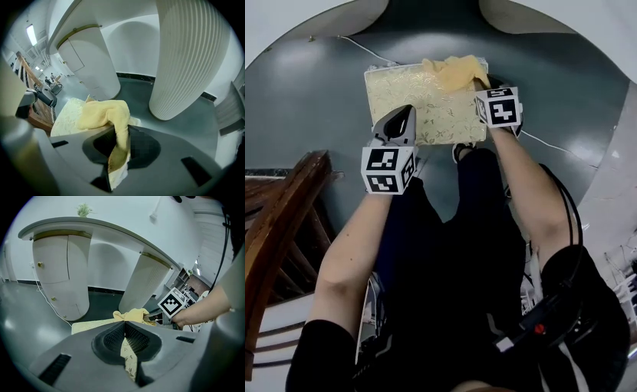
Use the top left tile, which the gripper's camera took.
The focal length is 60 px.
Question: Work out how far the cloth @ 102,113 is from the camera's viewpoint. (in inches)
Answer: Around 4 inches.

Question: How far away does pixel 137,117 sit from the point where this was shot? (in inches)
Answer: Around 21 inches.

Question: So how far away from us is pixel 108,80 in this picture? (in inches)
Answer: Around 21 inches.

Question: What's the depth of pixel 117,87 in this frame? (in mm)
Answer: Around 684 millimeters.

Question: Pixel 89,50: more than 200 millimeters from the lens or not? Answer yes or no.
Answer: Yes.

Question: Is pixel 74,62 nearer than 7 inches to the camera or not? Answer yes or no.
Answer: No.

